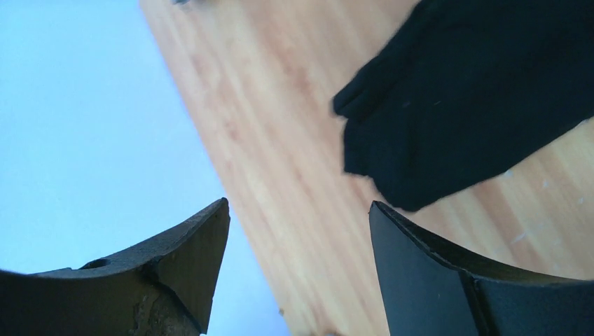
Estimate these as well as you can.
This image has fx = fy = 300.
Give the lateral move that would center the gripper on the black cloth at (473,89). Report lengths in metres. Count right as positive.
0.083

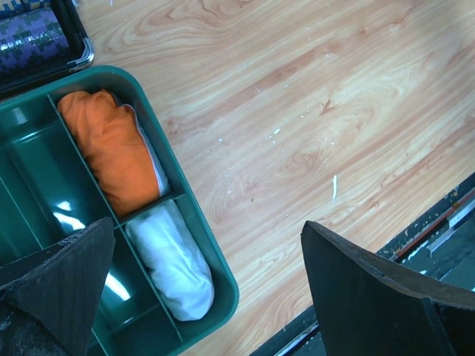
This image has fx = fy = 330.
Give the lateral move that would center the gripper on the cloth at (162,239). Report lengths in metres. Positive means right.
-0.043

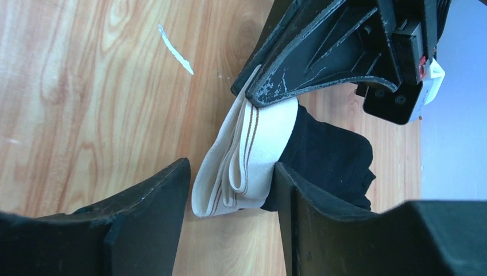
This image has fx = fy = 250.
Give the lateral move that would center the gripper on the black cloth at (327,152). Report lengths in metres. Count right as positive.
0.098

